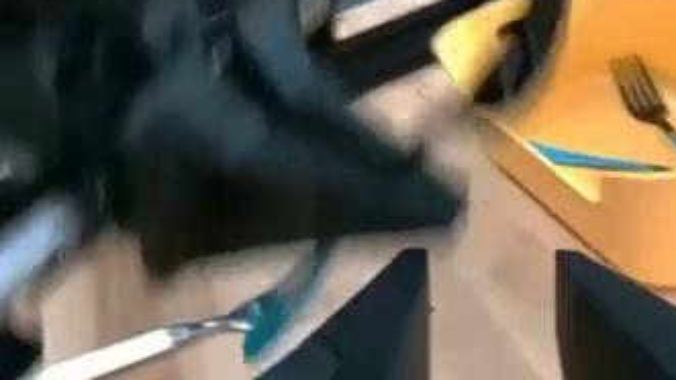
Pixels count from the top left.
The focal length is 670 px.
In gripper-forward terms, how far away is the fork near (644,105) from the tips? 30.5 centimeters.
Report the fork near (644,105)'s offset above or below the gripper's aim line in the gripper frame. 5.8 centimeters down.
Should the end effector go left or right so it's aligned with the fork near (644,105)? Right.
